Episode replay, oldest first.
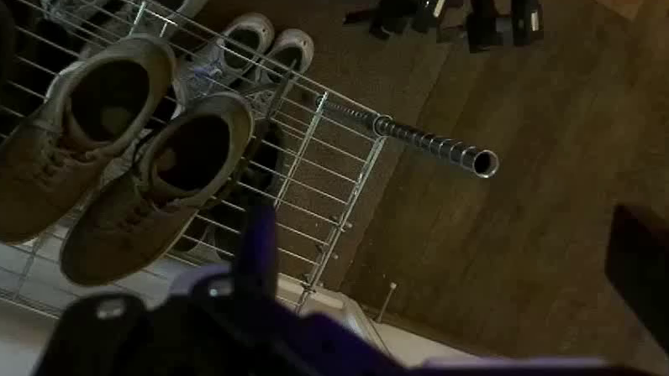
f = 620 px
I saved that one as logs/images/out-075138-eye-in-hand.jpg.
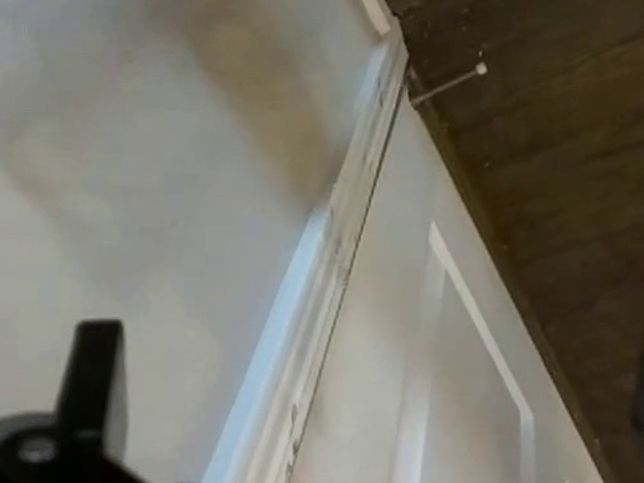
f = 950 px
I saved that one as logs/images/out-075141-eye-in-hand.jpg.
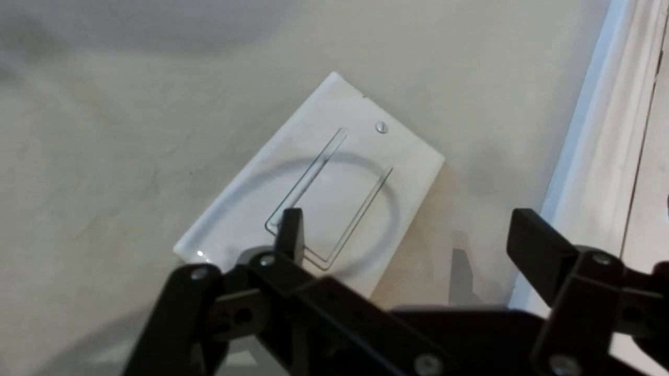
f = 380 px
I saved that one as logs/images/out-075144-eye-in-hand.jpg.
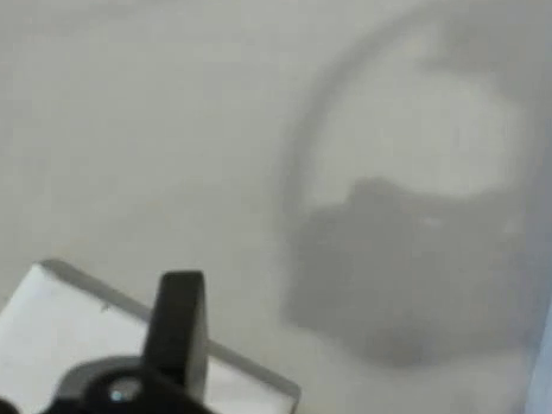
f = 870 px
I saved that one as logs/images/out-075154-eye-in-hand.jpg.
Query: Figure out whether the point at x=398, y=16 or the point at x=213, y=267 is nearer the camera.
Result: point at x=213, y=267
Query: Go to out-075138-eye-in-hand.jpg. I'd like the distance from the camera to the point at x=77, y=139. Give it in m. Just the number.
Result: 0.64
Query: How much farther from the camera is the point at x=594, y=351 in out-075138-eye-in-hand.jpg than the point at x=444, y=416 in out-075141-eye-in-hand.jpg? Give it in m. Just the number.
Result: 0.92
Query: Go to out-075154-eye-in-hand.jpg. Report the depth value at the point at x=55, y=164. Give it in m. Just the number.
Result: 0.25
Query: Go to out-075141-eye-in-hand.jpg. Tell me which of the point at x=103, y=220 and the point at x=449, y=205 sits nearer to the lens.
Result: point at x=103, y=220
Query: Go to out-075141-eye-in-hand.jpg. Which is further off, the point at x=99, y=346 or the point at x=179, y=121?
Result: point at x=179, y=121
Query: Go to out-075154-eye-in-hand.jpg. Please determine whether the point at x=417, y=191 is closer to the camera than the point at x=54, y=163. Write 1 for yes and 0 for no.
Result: 0
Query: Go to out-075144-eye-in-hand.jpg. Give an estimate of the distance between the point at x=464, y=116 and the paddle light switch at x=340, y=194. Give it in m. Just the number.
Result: 0.11
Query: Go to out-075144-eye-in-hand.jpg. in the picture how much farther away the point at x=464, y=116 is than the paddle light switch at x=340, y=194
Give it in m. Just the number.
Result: 0.05
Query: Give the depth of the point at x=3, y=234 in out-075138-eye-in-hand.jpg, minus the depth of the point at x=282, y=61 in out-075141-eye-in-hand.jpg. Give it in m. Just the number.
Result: -0.25
